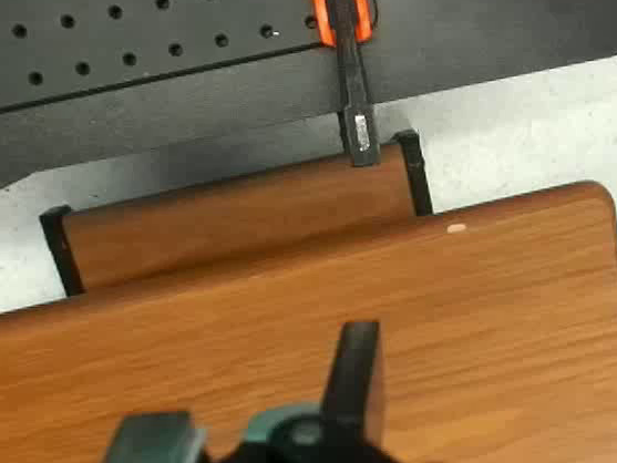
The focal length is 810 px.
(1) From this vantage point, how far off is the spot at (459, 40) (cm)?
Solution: 45.6 cm.
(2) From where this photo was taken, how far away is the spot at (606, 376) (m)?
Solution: 0.476 m.
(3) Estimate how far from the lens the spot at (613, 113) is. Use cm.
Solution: 114.9 cm.
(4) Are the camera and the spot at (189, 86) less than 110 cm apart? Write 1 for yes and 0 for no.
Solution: 1
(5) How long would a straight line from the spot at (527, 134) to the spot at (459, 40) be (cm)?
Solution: 74.3 cm.
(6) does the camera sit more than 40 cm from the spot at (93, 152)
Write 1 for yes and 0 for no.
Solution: 1
